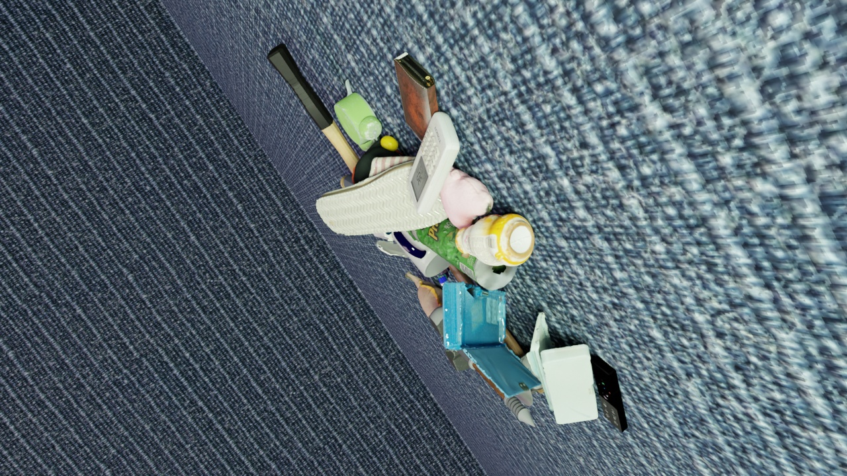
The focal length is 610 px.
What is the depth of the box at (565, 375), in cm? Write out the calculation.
Edge pixels: (538, 314), (597, 418)
Real size across the view: about 17.8 cm
Size in the image = sqrt((597 - 538)^2 + (418 - 314)^2) = 120 px
Distance = focal length * real size / size in the image = 610 * 17.8 / 120 = 90.5 cm
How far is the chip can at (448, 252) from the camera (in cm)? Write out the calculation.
Edge pixels: (395, 233), (516, 271)
Real size across the view: about 18.8 cm
Size in the image = sqrt((516 - 395)^2 + (271 - 233)^2) = 127 px
Distance = focal length * real size / size in the image = 610 * 18.8 / 127 = 90.3 cm
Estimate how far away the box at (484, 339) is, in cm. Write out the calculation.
Edge pixels: (461, 282), (507, 397)
Real size across the view: about 17.7 cm
Size in the image = sqrt((507 - 461)^2 + (397 - 282)^2) = 124 px
Distance = focal length * real size / size in the image = 610 * 17.7 / 124 = 87.1 cm
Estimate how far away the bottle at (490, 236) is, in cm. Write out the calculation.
Edge pixels: (455, 239), (534, 239)
Real size across the view: about 9.8 cm
Size in the image = 534 - 455 = 79 px
Distance = focal length * real size / size in the image = 610 * 9.8 / 79 = 75.7 cm
